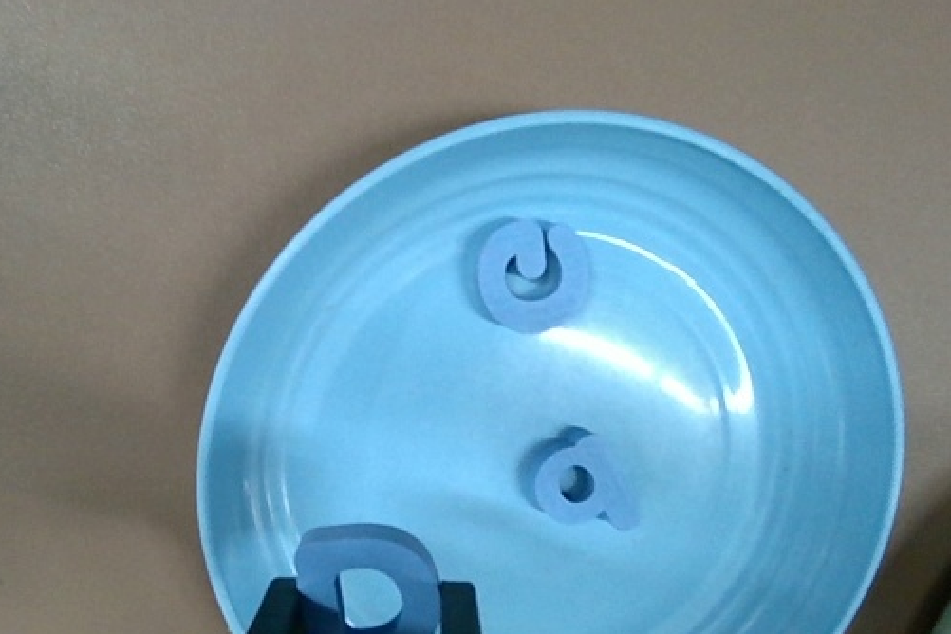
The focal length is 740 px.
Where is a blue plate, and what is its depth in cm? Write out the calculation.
Position in the image: (726, 357)
Edge pixels: (234, 331), (900, 475)
Size in pixels = sqrt((900 - 234)^2 + (475 - 331)^2) = 681 px
Actual size ≈ 19.1 cm
Distance = focal length * actual size / size in pixels = 740 * 19.1 / 681 = 20.8 cm
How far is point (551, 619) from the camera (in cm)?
23.1
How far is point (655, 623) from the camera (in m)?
0.233
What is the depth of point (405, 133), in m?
0.207
